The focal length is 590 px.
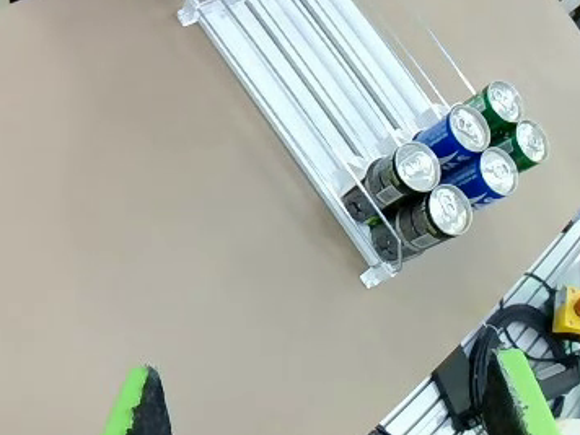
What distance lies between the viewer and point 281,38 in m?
0.685

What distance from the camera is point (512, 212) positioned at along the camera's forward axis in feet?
2.509

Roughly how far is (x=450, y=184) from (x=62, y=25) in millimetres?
442

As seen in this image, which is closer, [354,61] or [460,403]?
[354,61]

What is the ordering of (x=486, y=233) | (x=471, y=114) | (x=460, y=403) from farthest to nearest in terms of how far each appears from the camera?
(x=460, y=403)
(x=486, y=233)
(x=471, y=114)

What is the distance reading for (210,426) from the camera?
21.03 inches

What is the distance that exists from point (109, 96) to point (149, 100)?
42 mm

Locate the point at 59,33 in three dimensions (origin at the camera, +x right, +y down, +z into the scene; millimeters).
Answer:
(-248, -198, 583)

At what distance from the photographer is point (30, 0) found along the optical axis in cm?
57.6

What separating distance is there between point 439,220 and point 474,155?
0.283ft

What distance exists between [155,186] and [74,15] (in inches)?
8.57

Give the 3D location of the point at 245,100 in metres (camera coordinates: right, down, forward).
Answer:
(-0.050, -0.130, 0.647)

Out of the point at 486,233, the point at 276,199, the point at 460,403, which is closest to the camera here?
the point at 276,199

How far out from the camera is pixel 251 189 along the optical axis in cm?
62.0

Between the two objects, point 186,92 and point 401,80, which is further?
point 401,80

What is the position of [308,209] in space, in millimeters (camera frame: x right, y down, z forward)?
(20, -9, 641)

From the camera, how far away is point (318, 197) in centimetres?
65.0

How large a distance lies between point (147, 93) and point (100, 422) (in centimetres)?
33.6

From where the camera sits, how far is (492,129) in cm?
62.2

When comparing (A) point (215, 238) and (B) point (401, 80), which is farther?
(B) point (401, 80)

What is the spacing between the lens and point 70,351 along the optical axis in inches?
19.83

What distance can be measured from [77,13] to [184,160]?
0.683 ft

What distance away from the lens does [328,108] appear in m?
0.682
